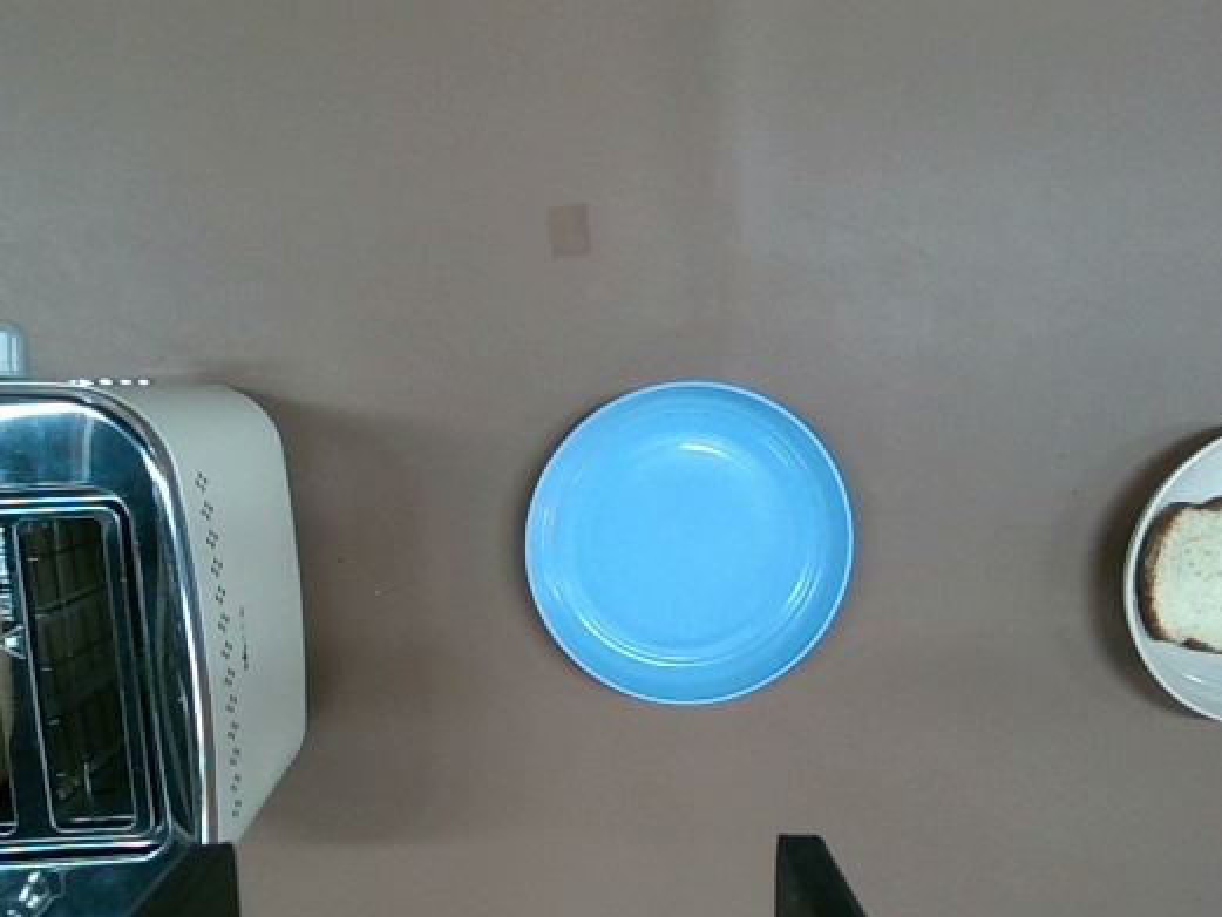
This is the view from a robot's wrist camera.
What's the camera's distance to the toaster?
Approx. 14.8 inches.

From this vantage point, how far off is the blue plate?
Approx. 22.2 inches.

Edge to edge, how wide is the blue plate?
Approx. 7.8 inches.

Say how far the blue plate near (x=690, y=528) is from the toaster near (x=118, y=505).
Approx. 12.7 inches.

